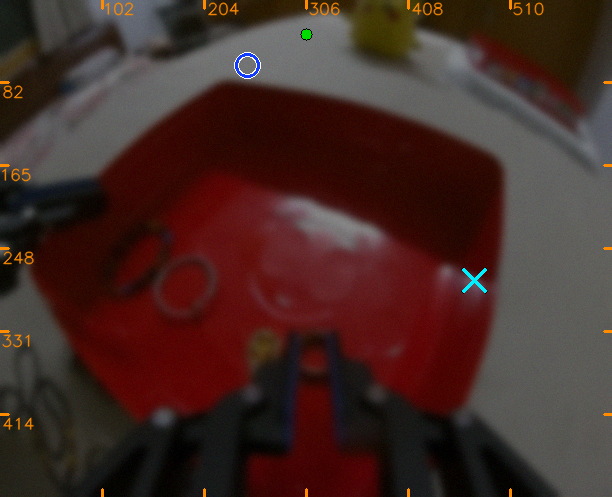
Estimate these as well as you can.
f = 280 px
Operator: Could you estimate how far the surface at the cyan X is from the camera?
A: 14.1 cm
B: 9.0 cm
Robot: A
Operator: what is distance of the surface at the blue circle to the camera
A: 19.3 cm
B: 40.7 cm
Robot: B
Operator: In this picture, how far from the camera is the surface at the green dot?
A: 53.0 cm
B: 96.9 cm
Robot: A
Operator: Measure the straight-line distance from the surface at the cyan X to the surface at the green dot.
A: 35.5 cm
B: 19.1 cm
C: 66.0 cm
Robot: C
